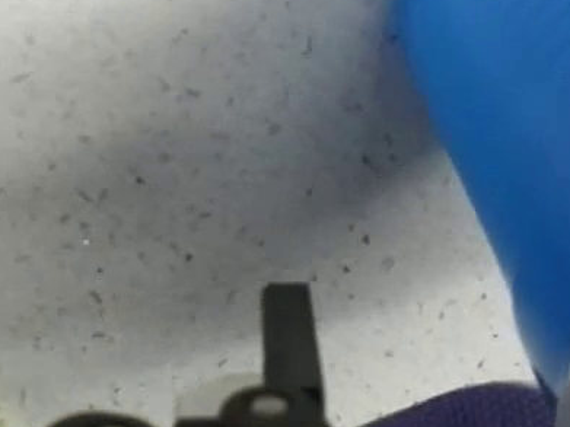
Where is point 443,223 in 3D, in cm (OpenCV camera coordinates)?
(4.0, 0.3, 26.9)

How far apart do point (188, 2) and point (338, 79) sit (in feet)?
0.131

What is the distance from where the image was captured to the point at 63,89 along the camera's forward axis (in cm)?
21.8

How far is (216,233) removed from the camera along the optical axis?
0.249 metres

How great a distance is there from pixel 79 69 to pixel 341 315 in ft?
0.323

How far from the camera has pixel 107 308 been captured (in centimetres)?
25.1

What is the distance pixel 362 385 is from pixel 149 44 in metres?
0.119

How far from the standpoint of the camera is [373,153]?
0.824ft

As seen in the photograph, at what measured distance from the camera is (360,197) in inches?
10.10

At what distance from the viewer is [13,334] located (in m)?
0.247

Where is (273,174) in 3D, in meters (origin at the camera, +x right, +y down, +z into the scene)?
(-0.003, -0.009, 0.245)

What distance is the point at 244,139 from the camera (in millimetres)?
238

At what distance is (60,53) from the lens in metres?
0.214

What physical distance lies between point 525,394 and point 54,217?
14.6 cm

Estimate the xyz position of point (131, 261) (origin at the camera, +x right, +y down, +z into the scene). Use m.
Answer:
(-0.036, 0.011, 0.246)

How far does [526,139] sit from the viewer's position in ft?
0.501
